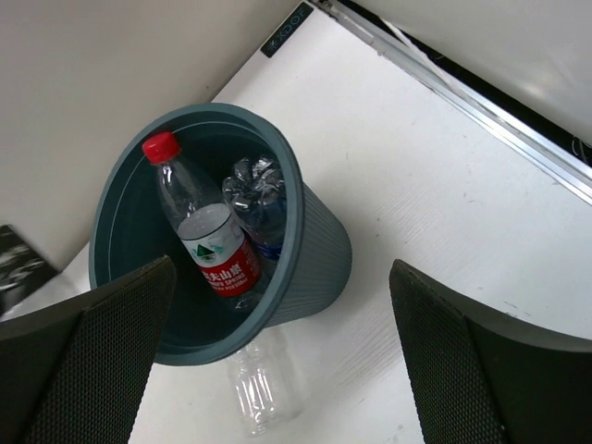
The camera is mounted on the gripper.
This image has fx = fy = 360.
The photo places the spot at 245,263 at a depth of 414 mm.
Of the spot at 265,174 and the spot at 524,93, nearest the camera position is the spot at 265,174.
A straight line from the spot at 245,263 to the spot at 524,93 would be 406 mm long.
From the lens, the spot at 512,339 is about 71 mm away.
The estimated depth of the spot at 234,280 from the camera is 412 mm.
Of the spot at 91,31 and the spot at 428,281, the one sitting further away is the spot at 91,31.
